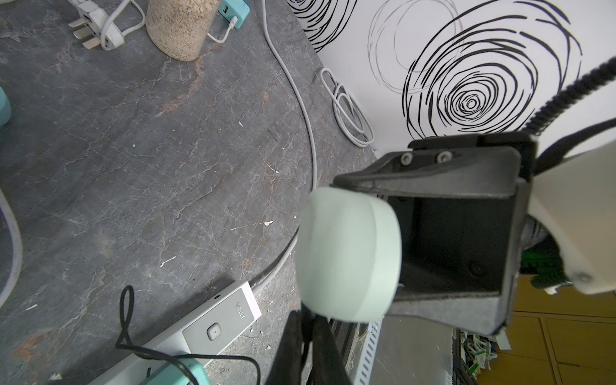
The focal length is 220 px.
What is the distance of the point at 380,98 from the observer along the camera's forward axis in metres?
0.592

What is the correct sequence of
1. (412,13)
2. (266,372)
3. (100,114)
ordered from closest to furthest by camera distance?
1. (100,114)
2. (266,372)
3. (412,13)

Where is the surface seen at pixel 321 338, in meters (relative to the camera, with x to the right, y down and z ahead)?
(0.005, 0.046, 0.074)

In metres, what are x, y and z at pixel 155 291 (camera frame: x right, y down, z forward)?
(-0.152, 0.091, 0.217)

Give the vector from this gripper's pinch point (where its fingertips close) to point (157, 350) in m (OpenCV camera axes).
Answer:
(-0.127, 0.074, 0.088)

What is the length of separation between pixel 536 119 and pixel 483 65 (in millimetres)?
499

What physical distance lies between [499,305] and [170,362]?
23.3 centimetres

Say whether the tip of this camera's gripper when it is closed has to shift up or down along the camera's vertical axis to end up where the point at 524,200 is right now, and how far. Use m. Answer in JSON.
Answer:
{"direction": "up", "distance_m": 0.048}

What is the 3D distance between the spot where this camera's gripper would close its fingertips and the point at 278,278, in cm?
23.2

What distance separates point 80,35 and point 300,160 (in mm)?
304

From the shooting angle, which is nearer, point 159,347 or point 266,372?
point 159,347

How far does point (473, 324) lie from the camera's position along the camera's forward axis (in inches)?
3.93

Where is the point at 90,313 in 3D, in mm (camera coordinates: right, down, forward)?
(-185, 96, 184)

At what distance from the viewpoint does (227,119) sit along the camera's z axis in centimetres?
32.3

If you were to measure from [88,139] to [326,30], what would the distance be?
55.8 cm

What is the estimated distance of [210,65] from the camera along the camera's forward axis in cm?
32.5

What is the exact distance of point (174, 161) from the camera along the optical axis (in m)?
0.258

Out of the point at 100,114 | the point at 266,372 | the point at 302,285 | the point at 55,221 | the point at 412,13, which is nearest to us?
the point at 302,285

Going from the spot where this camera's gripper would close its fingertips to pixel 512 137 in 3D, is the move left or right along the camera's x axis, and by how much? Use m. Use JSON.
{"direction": "right", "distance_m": 0.097}

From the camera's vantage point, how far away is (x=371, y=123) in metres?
0.639

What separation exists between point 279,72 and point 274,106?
0.083 m

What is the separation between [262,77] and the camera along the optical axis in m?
0.395

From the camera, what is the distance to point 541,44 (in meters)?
0.412

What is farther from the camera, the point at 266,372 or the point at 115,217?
the point at 266,372

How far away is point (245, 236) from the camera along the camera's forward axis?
29.7 cm

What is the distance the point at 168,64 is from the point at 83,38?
0.257ft

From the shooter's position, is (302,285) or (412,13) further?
(412,13)
